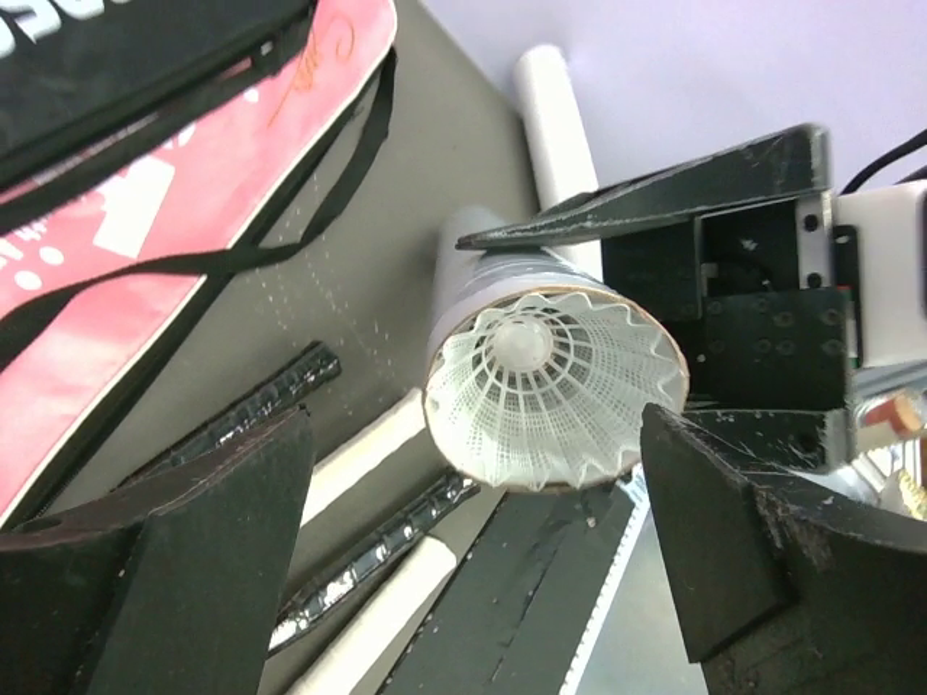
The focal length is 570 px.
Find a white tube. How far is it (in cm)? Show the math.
Position in the image: (345, 662)
Opposite edges: (359, 612), (391, 641)
Size in pixels = sqrt((391 - 359)**2 + (641 - 612)**2) = 43 px
Actual size ~ 2.6 cm
Distance = focal length * actual size / size in pixels = 570 * 2.6 / 43 = 34.5 cm
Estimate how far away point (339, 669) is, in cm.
31.8
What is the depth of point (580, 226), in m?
0.200
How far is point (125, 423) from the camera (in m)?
0.325
